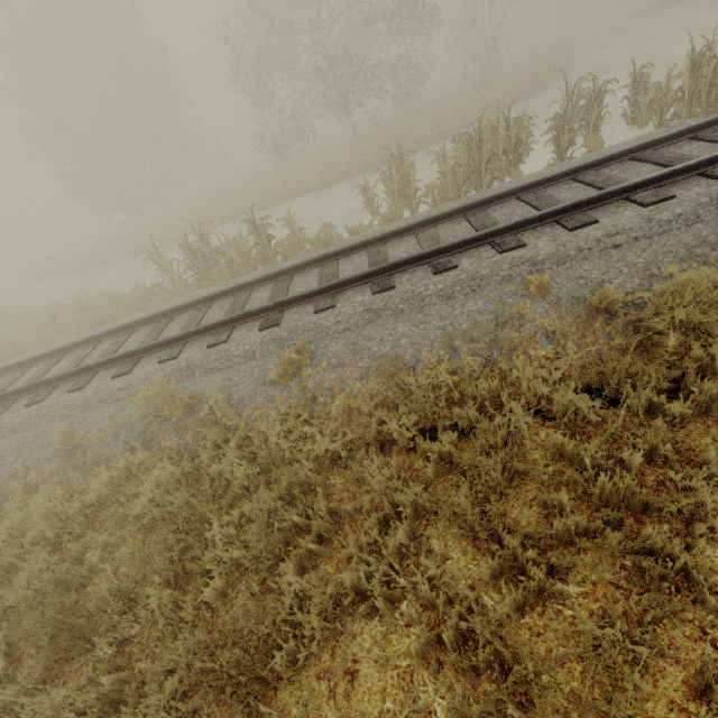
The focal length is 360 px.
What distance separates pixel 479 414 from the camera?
13.4ft

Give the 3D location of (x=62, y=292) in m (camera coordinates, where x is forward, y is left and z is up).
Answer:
(20.81, 17.20, 3.87)

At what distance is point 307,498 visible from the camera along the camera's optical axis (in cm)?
358

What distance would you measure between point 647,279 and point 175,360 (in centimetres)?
690

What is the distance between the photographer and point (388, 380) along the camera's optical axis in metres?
4.47

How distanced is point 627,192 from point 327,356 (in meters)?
5.04

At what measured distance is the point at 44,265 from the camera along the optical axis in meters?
31.6

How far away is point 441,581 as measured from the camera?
2.67m

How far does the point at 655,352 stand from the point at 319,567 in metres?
3.99

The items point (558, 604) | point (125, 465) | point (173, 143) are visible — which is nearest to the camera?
point (558, 604)

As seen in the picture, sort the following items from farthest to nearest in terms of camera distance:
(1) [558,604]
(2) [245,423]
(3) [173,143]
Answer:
(3) [173,143]
(2) [245,423]
(1) [558,604]

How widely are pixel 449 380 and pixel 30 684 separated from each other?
187 inches

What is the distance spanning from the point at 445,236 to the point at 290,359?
3.76 meters

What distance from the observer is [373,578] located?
2699mm

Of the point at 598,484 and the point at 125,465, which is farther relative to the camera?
the point at 125,465

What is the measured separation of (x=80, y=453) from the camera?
5.25 m

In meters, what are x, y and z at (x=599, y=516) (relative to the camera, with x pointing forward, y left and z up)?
(2.67, -1.79, -1.17)

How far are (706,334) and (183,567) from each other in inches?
230

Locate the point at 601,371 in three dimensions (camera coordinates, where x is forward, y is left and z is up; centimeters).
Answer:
(393, -266, -14)

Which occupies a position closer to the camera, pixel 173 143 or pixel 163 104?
pixel 163 104

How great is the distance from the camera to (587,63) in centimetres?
2178

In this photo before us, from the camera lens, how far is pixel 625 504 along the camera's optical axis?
9.25 feet

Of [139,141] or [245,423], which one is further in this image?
[139,141]
